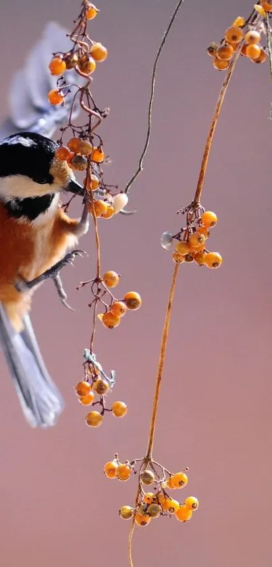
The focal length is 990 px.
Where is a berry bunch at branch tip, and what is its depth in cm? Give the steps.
Pixel: (158, 489)
Edges: (105, 463), (192, 514)
Apparent size = √((192 − 105)² + (514 − 463)²) = 101 px
Real size ≈ 4.0 cm
Distance = focal length × real size ÷ apparent size = 990 × 4.0 ÷ 101 = 39.2 cm
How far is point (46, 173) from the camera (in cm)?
48.6
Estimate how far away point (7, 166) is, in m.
0.514
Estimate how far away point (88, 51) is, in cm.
35.2
